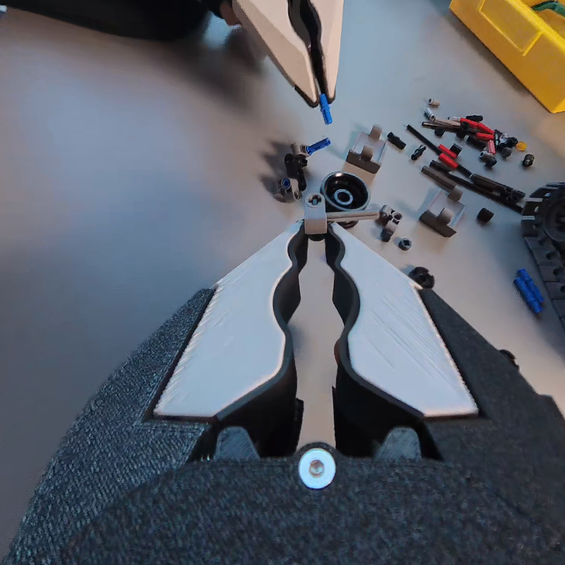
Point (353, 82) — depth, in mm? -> Point (353, 82) has a depth from the camera of 262 mm.
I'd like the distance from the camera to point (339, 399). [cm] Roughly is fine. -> Point (339, 399) appears at a camera distance of 8 cm.
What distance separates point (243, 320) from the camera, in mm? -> The z-distance from the camera to point (243, 320) is 87 mm.
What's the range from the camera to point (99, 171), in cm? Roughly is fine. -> From the viewpoint of this photo, point (99, 171) is 20 cm away.
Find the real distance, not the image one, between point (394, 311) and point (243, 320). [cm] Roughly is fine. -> From point (394, 311) to point (243, 320) it is 4 cm.
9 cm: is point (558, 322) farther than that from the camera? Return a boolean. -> true
